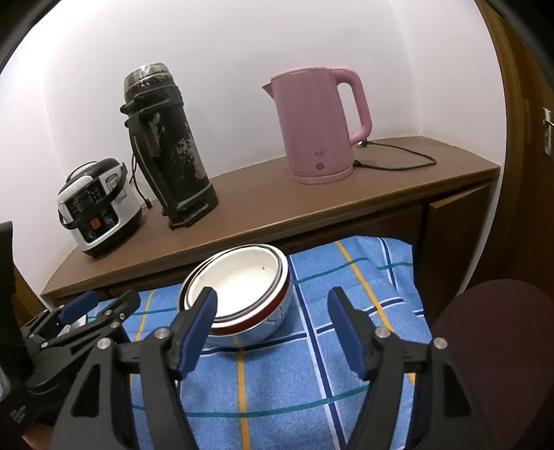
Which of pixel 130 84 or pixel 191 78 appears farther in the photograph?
pixel 191 78

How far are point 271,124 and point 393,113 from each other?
45.5 centimetres

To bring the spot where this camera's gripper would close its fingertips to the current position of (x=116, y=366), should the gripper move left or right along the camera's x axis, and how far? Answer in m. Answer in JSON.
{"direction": "left", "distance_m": 0.059}

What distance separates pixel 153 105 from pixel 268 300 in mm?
354

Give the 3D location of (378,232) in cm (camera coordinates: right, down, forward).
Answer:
(19.4, -0.9, 34.4)

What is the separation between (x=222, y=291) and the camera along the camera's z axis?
0.820 feet

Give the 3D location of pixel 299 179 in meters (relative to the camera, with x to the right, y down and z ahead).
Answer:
(0.060, -0.117, 0.418)

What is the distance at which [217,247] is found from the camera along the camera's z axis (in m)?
0.322

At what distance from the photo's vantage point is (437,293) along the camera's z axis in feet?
1.467

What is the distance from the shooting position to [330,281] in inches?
10.05

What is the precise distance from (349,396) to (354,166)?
43.7 centimetres

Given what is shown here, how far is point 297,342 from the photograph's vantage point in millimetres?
202

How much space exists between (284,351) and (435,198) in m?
0.391

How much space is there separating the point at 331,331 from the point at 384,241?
179 millimetres

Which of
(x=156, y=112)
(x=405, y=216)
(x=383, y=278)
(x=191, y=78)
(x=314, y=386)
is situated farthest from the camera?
(x=191, y=78)

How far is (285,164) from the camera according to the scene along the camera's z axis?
1.832 ft

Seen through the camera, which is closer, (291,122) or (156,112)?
(156,112)

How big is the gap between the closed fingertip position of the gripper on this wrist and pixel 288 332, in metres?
0.110

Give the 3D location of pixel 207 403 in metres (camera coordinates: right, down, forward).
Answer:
(-0.063, 0.167, 0.158)

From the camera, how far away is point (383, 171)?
0.381 metres

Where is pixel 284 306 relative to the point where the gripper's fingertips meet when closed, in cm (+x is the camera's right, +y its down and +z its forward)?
(1.2, 2.8, 6.0)

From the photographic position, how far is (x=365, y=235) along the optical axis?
0.341 m

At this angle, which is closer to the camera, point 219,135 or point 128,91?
point 128,91

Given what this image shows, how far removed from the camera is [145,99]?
25.8cm

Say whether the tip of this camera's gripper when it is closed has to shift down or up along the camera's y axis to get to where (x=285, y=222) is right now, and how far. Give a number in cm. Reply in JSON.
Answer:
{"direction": "up", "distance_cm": 5.9}

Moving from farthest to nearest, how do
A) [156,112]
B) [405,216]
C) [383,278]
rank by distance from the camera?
[405,216], [156,112], [383,278]

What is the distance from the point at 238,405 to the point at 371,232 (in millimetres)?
327
